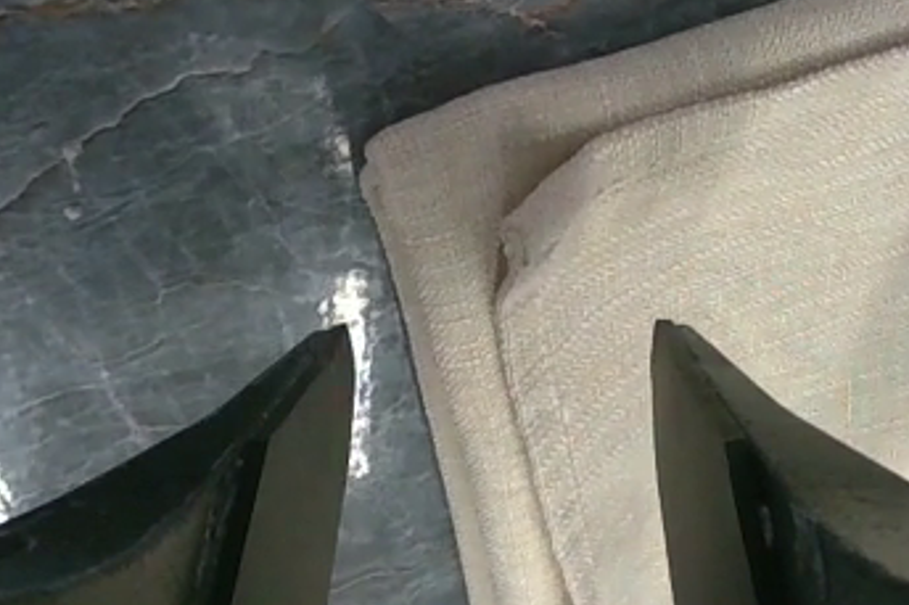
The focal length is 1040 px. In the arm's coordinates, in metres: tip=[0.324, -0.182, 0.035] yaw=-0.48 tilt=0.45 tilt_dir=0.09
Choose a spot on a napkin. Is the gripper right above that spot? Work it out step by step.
Napkin: at (894, 220)
Going straight down, the gripper lands at: (462, 284)
Error right in the picture ≈ 0.092 m
Error up in the picture ≈ -0.018 m, ignoring height (the point only appears above the landing spot because of the viewpoint)
Picture right, in the arm's axes = (cos(yaw), sin(yaw)) = (cos(-0.48), sin(-0.48)) = (0.887, -0.462)
Picture up, in the arm's axes = (-sin(yaw), cos(yaw)) = (0.462, 0.887)
Move = error right × picture right + error up × picture up = 0.092 × (0.887, -0.462) + (-0.018) × (0.462, 0.887) = (0.073, -0.058) m
New position = tip + move = (0.324, -0.182) + (0.073, -0.058) = (0.397, -0.240) m
Distance to move = √(0.073² + (-0.058)²) = 0.093 m
Lined up (within 0.02 m)? 0.093 ≥ 0.02, so no
